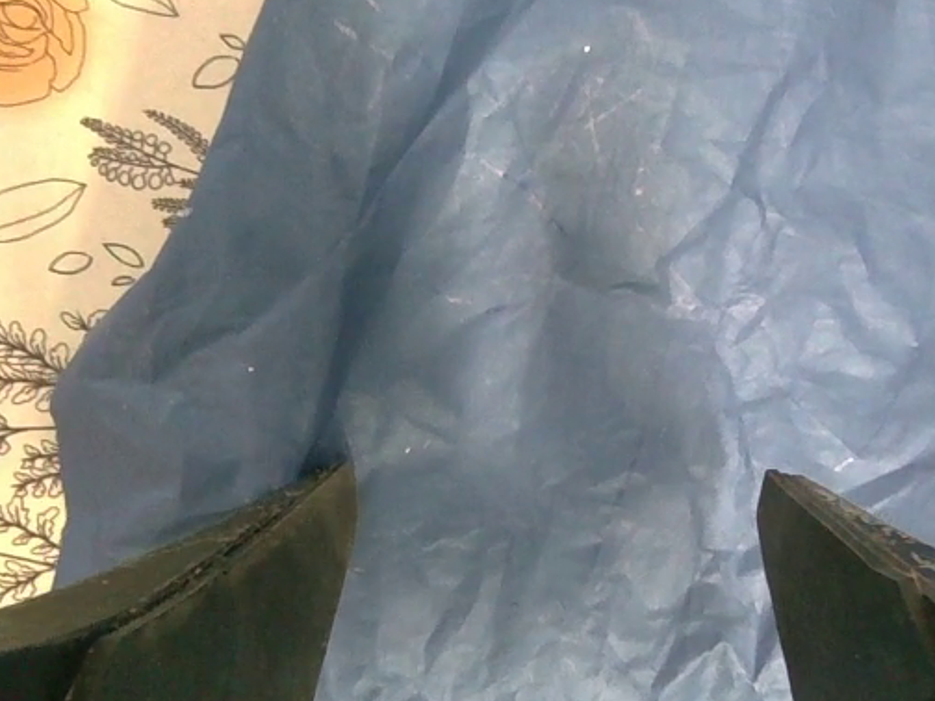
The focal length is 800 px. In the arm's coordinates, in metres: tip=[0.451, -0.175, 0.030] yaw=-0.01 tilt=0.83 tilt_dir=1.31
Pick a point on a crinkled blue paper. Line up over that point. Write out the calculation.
Crinkled blue paper: pixel (679, 212)
Where the gripper would land: (538, 480)
Offset right in the picture ≈ 0.028 m
Offset up in the picture ≈ 0.054 m
Picture right, in the arm's axes = (cos(yaw), sin(yaw)) = (cos(-0.01), sin(-0.01)) = (1.000, -0.010)
Picture up, in the arm's axes = (-sin(yaw), cos(yaw)) = (0.010, 1.000)
Move = offset right · picture right + offset up · picture up = 0.028 · (1.000, -0.010) + 0.054 · (0.010, 1.000) = (0.029, 0.054) m
Target = tip + move = (0.451, -0.175) + (0.029, 0.054) = (0.480, -0.121) m
Distance to move = √(0.029² + 0.054²) = 0.061 m
Lined up to begin with (within 0.02 m)? 0.061 ≥ 0.02, so no
